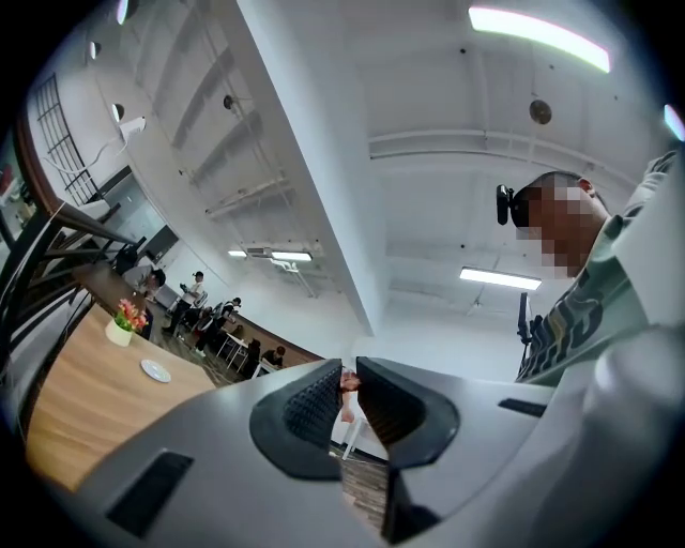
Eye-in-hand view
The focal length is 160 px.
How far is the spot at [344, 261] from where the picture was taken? 1.59 m
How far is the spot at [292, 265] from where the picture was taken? 3.54 m
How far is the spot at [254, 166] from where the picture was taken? 2.65 m
